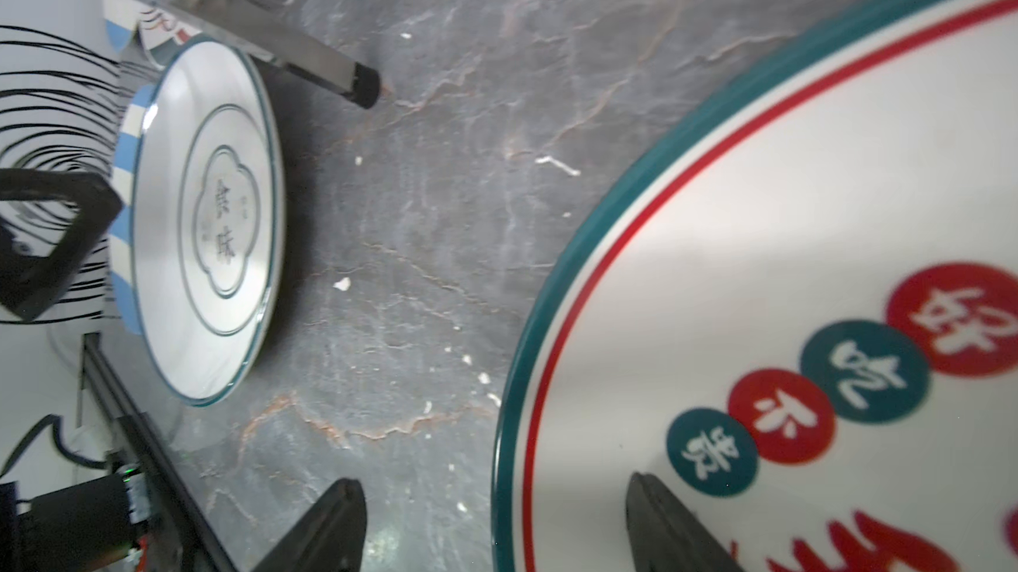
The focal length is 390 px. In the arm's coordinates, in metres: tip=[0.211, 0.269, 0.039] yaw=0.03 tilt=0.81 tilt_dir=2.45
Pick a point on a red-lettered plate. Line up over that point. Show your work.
Red-lettered plate: pixel (796, 288)
Spot straight below the gripper: (515, 476)
Gap right in the picture ≈ 0.059 m
Gap up in the picture ≈ 0.047 m
Picture right, in the arm's axes = (cos(yaw), sin(yaw)) = (cos(0.03), sin(0.03)) = (1.000, 0.030)
Picture up, in the arm's axes = (-sin(yaw), cos(yaw)) = (-0.030, 1.000)
Move = gap right * picture right + gap up * picture up = 0.059 * (1.000, 0.030) + 0.047 * (-0.030, 1.000) = (0.058, 0.049) m
Target = tip + move = (0.211, 0.269) + (0.058, 0.049) = (0.269, 0.318) m
Length of the move = sqrt(0.058^2 + 0.049^2) = 0.076 m
Lined up already (within 0.02 m)? 0.076 >= 0.02, so no
